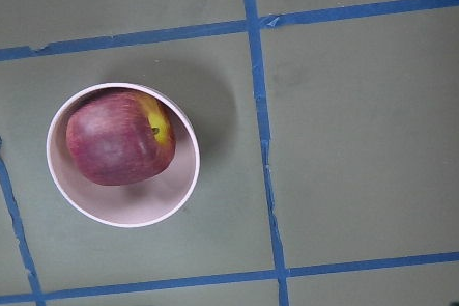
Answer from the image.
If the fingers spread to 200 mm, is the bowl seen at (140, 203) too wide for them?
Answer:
Nope.
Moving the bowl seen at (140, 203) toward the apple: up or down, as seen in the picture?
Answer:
Up.
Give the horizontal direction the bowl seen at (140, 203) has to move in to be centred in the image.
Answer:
Right.
